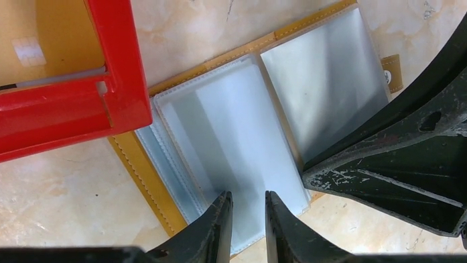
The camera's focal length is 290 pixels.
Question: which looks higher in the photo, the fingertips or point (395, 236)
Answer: The fingertips are higher in the photo.

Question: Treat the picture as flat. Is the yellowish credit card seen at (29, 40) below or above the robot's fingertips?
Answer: The yellowish credit card seen at (29, 40) appears above the robot's fingertips in the picture.

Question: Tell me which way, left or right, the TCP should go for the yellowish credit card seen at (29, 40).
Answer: Left, as far as I can tell.

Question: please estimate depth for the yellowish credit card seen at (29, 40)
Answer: Roughly 11.5 cm from the viewpoint.

